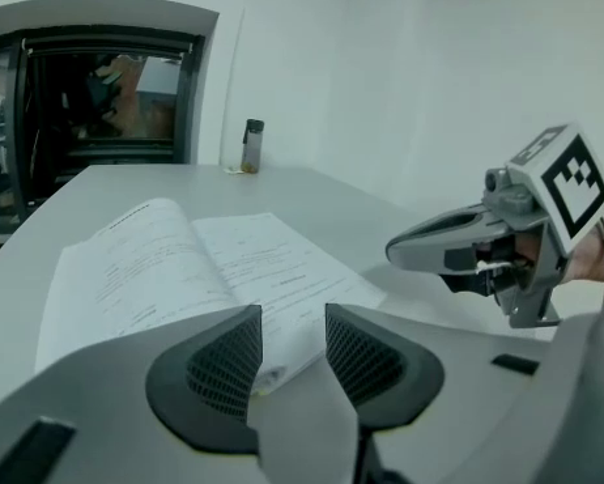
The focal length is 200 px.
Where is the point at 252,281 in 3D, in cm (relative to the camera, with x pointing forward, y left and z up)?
(21.6, 5.4, -4.5)

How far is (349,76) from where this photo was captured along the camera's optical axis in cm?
71.5

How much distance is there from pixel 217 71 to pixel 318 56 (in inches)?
19.73

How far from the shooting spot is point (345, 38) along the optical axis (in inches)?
26.03

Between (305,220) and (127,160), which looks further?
(127,160)

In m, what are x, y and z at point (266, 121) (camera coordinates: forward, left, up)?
(0.750, 0.155, 0.524)

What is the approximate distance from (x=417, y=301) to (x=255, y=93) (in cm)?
87.6

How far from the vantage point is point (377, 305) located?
231 mm

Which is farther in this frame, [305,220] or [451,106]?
[451,106]

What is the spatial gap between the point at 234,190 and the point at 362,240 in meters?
0.339

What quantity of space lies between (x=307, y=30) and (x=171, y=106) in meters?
1.153

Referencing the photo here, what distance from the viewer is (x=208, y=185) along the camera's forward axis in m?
0.486

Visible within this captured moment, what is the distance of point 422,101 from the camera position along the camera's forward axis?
53.7 centimetres

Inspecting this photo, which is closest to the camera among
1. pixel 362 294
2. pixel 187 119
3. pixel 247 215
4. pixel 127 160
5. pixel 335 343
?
pixel 335 343

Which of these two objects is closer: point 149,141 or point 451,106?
point 451,106

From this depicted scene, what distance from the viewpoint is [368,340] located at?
70 mm

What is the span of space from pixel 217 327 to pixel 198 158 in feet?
2.555

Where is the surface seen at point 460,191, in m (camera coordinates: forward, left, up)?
(0.533, -0.518, 0.147)

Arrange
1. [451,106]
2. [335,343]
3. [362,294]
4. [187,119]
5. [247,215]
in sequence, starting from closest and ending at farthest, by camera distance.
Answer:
[335,343] → [362,294] → [247,215] → [451,106] → [187,119]

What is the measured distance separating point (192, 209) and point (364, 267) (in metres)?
0.323

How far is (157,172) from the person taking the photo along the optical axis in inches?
19.71

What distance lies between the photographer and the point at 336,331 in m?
0.094

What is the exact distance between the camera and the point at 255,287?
21.0cm
